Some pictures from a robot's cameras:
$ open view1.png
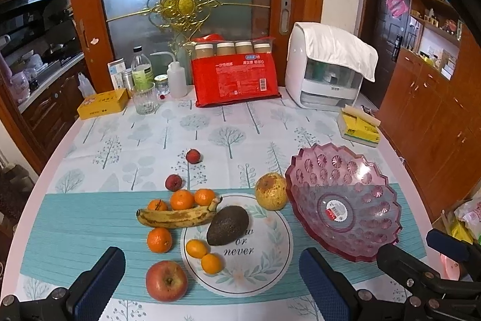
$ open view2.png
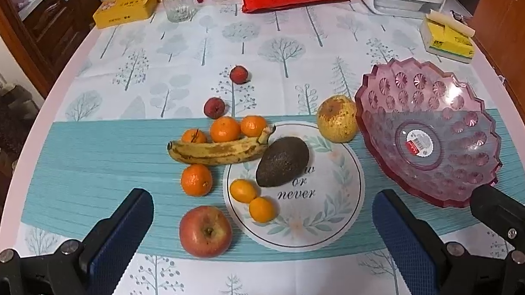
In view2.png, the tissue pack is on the right.
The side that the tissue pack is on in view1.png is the right.
